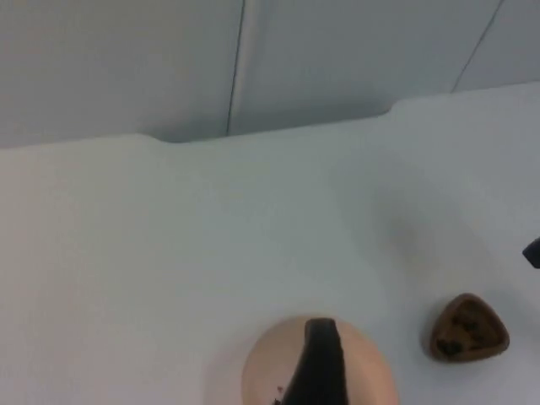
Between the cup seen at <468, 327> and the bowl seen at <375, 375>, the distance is 0.168 m.
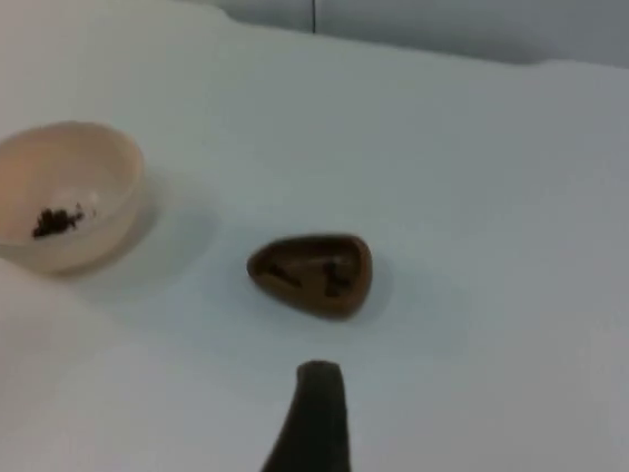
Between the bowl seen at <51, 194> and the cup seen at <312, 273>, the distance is 0.244 m.
